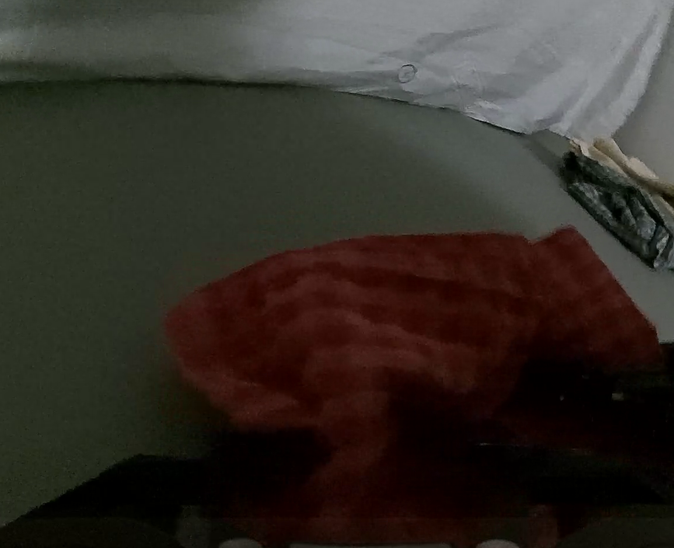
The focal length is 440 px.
Query: Distance of the spot at pixel (623, 522) from the lens?
Result: 5.4 centimetres
Query: Calculate the distance from the spot at pixel (468, 339) to the grey table located at (78, 247).
Result: 21.8 centimetres
Query: Quick one: the grey table located at (78, 247) nearer the lens than the spot at pixel (405, 251)?
Result: no
Query: What distance separates the spot at pixel (153, 130) from the camera?
Result: 34.9 centimetres
Query: Roughly how far is the spot at pixel (27, 379) from the spot at pixel (153, 130) in the actual scene?
Result: 25.9 centimetres
Query: distance from camera to the spot at pixel (468, 339)?
Result: 14.2 centimetres
